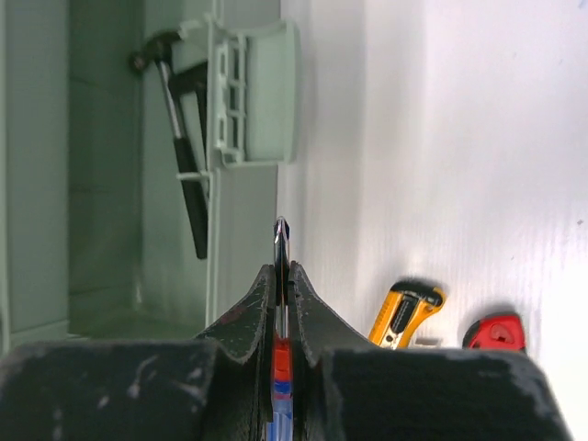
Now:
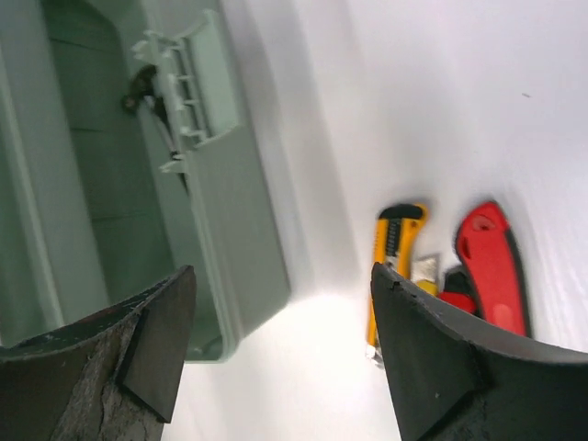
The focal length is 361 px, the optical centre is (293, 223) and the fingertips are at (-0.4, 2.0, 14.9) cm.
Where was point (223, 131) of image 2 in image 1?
[263, 160]
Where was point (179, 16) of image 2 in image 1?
[245, 8]
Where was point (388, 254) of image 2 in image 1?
[392, 328]
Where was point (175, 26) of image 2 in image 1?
[238, 17]
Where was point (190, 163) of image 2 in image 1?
[216, 184]
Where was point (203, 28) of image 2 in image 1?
[273, 36]
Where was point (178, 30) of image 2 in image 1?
[242, 25]
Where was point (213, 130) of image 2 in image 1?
[249, 152]
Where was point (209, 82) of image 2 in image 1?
[261, 97]
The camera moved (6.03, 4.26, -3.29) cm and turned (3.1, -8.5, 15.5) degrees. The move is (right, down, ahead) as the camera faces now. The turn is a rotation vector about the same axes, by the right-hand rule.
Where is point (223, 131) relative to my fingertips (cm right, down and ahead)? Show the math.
Same point in image 1: (263, 160)
Lens distortion: small
Corrected for the turn = (263, 160) rotated by (-3.1, 8.5, -15.5) degrees = (303, 183)
Parallax in x = 303 - 223 = 80 px
Pixels from centre = 303 - 293 = 10 px
Depth = (focal length * move right - pixels from centre * move ahead) / parallax = (361 * 6.03 - 10 * (-3.29)) / 80 = (2176.83 - (-32.9)) / 80 = 2209.73 / 80 = 27.6 cm
Right of the camera = (x - centre x) * depth / focal length = (223 - 293) * 27.6 / 361 = -5.4 cm
Down from the camera = (y - centre y) * depth / focal length = (131 - 223) * 27.6 / 361 = -7.0 cm
From the fingertips = (right, down, depth) - fingertips = (-5.4, -7.0, 27.6) - (-0.4, 2.0, 14.9) = (-5.0, -9.0, 12.7) cm
If I closed now, would that point be between the fingertips? no
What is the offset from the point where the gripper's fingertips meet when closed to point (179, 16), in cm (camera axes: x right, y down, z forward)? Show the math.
Same point in image 1: (245, 8)
Lens distortion: small
Corrected for the turn = (245, 8) rotated by (-3.1, 8.5, -15.5) degrees = (248, 50)
Parallax in x = 248 - 179 = 69 px
Pixels from centre = 248 - 293 = -45 px
Depth = (focal length * move right - pixels from centre * move ahead) / parallax = (361 * 6.03 - (-45) * (-3.29)) / 69 = (2176.83 - 148.05) / 69 = 2028.78 / 69 = 29.4 cm
Right of the camera: about -9.4 cm
Down from the camera: about -17.0 cm
From the fingertips = (right, down, depth) - fingertips = (-9.4, -17.0, 29.4) - (-0.4, 2.0, 14.9) = (-9.0, -19.0, 14.5) cm
If I closed now, would that point be between the fingertips? no
